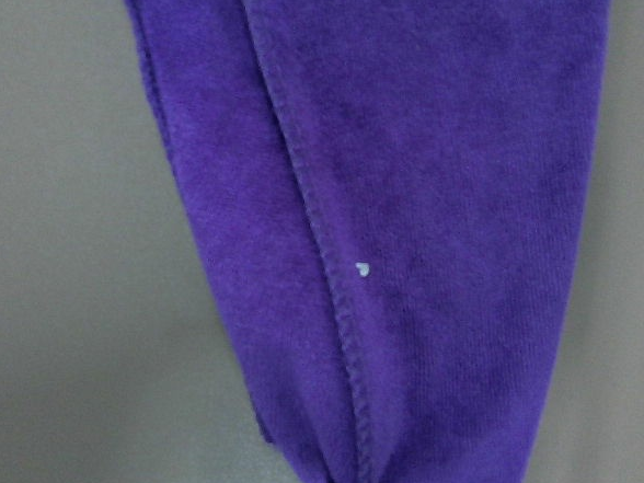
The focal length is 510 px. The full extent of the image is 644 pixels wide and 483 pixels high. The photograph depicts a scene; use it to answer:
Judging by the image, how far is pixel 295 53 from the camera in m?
0.137

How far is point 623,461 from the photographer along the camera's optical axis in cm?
16.9

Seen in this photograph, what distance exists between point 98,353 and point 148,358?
15mm

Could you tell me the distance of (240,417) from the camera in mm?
160

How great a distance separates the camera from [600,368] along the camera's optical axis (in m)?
0.164

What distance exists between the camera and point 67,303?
152 mm

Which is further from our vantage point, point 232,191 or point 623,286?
point 623,286

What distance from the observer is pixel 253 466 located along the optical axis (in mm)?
162

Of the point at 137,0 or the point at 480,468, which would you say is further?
the point at 480,468

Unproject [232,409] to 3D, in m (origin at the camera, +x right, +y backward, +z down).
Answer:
(-0.028, -0.159, 0.053)

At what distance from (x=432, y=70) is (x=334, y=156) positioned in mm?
38

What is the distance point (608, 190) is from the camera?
155mm

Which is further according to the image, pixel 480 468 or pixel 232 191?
pixel 480 468

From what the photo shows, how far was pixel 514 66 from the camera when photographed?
0.147m

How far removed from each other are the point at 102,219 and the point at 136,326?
3.4 centimetres

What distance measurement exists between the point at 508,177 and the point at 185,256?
0.099m

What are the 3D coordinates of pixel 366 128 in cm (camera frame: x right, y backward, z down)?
(1.3, -14.5, -3.2)

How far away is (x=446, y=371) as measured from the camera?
0.495 feet

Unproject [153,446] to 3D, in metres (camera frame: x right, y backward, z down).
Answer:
(-0.053, -0.160, 0.065)

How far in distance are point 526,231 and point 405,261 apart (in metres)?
0.038

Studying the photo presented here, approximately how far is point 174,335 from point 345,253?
6.0 centimetres
